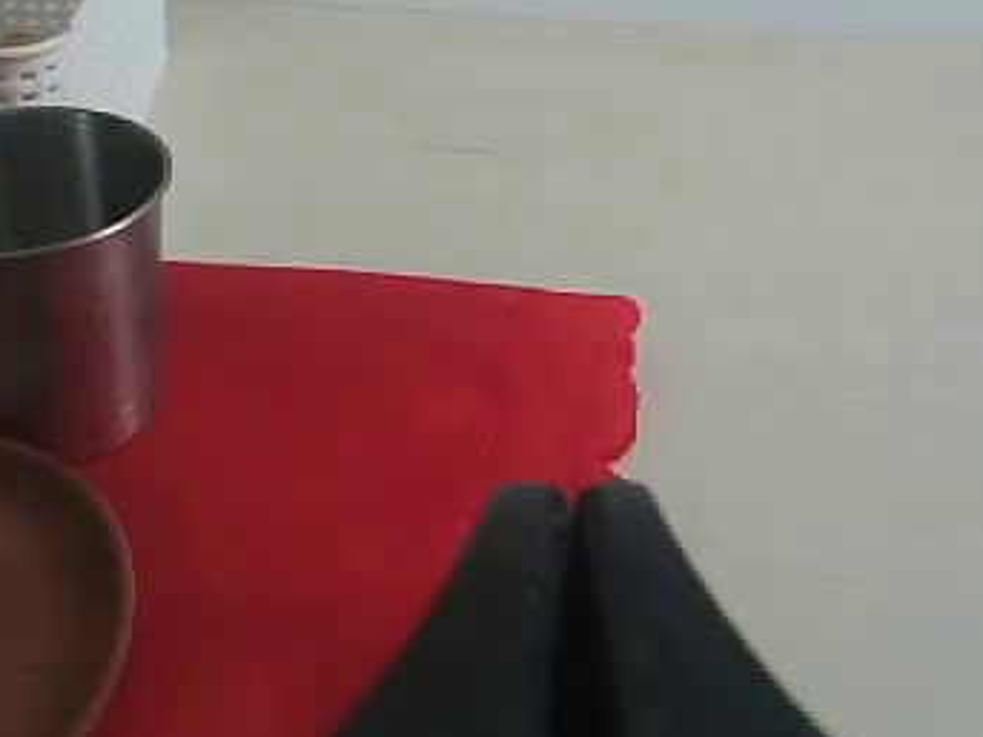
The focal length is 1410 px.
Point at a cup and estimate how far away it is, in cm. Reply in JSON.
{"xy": [15, 213], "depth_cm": 41.3}
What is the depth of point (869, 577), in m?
0.388
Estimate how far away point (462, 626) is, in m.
0.091
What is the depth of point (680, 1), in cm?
68.8
